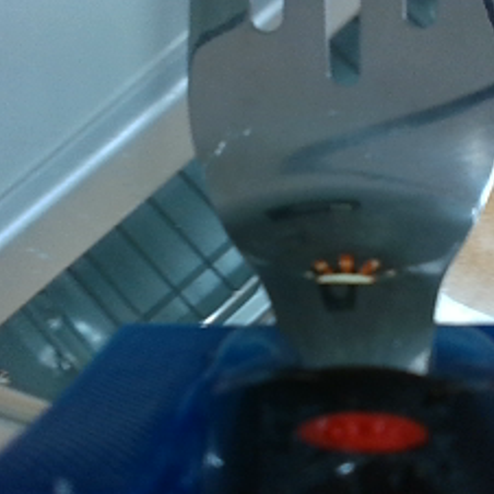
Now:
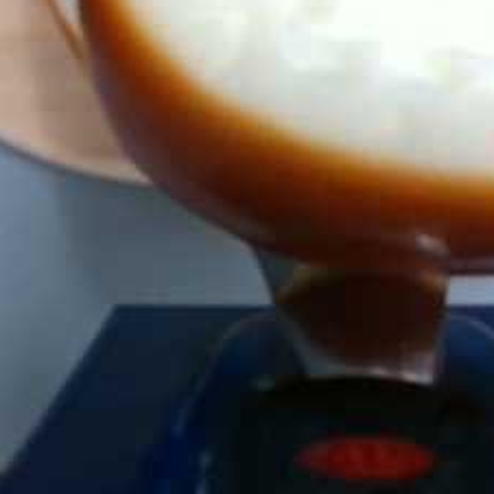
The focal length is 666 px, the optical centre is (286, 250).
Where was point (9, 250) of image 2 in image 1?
out of view
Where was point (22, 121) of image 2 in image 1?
out of view
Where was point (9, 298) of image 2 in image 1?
out of view
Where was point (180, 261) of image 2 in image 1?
out of view
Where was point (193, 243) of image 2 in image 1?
out of view
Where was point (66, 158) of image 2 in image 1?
out of view
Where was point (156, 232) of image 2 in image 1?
out of view
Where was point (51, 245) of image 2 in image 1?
out of view
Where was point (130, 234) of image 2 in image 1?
out of view
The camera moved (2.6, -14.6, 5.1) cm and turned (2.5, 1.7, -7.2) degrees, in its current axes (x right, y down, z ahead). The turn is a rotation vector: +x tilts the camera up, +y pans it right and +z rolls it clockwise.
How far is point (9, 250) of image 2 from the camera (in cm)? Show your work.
Same point in image 1: out of view, so can't triangulate
Depth by eye ≈ 15.8 cm
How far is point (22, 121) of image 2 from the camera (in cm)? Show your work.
Same point in image 1: out of view, so can't triangulate
Depth by eye ≈ 15.1 cm
